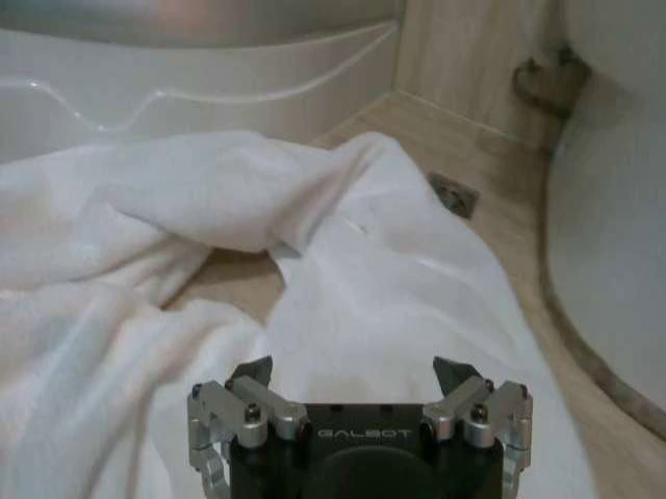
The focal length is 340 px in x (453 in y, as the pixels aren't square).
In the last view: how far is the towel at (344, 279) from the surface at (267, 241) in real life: about 107 mm
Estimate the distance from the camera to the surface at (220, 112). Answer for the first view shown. about 509 mm
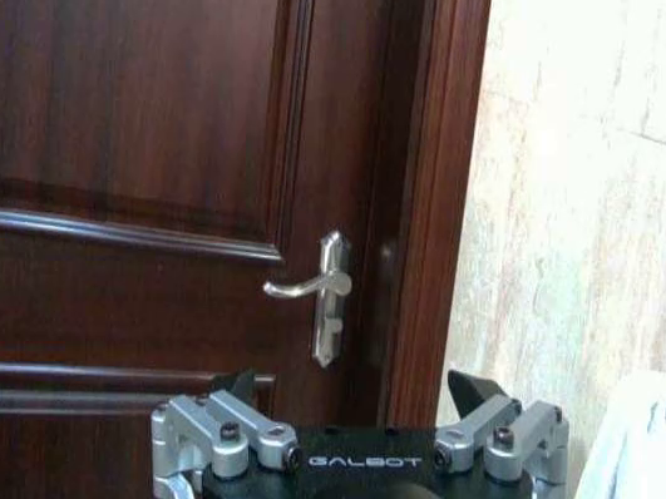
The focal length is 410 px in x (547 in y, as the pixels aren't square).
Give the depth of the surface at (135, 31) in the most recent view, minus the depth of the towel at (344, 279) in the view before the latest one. 133 mm
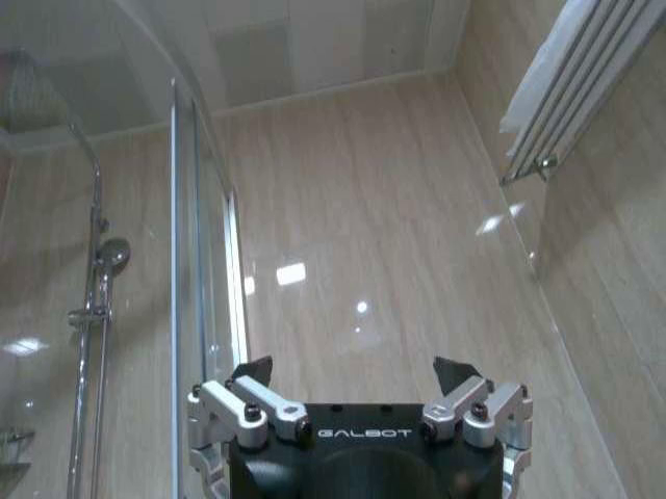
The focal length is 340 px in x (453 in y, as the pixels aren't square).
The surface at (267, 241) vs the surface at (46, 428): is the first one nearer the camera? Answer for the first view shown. no
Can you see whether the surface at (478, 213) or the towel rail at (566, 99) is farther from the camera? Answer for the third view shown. the surface at (478, 213)
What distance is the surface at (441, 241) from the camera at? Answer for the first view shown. about 412 mm
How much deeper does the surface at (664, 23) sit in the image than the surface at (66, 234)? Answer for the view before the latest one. about 108 mm
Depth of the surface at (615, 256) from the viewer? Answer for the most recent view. about 896 mm
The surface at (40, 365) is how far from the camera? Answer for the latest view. about 1060 mm
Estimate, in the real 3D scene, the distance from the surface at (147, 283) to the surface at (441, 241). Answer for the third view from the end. about 327 mm
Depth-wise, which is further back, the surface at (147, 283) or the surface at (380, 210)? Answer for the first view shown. the surface at (380, 210)
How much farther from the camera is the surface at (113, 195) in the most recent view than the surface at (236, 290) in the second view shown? 734 mm
